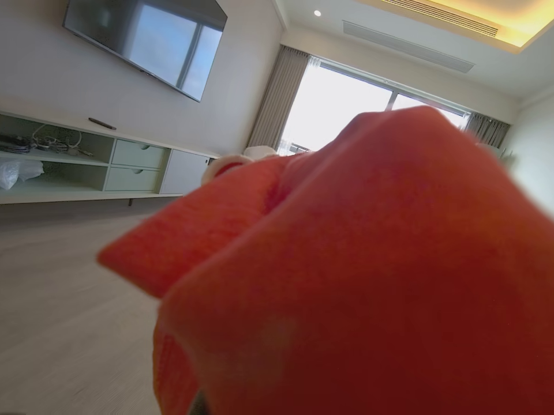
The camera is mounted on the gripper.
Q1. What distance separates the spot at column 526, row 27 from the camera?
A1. The spot at column 526, row 27 sits 2.00 m from the camera.

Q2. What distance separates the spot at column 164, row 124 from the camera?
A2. The spot at column 164, row 124 sits 2.12 m from the camera.

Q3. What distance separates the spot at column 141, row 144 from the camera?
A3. The spot at column 141, row 144 sits 1.58 m from the camera.

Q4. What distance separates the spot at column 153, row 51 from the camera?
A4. The spot at column 153, row 51 sits 1.72 m from the camera.

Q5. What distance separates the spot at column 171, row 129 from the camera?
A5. The spot at column 171, row 129 sits 2.21 m from the camera.

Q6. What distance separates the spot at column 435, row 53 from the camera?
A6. The spot at column 435, row 53 sits 2.72 m from the camera.

